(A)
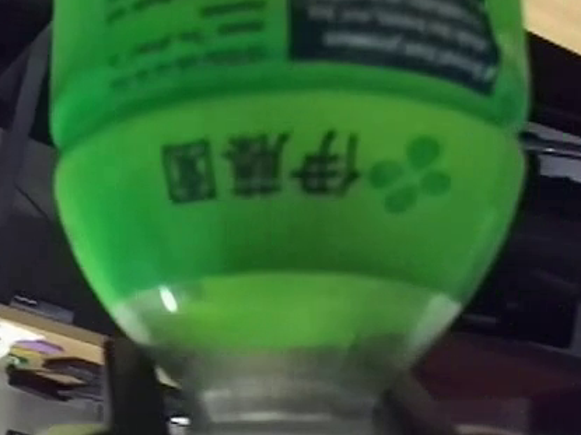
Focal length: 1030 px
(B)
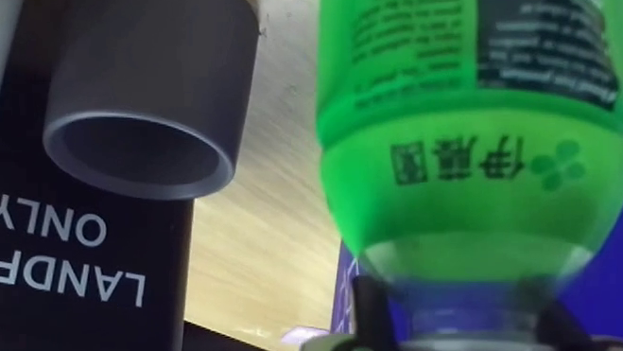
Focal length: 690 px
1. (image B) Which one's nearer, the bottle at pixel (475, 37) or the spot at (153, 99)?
The bottle at pixel (475, 37).
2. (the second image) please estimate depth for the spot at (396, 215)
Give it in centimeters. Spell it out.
Thirteen centimetres.
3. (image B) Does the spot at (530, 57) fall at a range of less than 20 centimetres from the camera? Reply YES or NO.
YES.
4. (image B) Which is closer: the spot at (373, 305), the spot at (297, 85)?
The spot at (373, 305).
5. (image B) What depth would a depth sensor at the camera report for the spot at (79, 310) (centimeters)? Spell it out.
Thirty-five centimetres.
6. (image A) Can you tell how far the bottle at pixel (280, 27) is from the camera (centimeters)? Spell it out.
Fourteen centimetres.
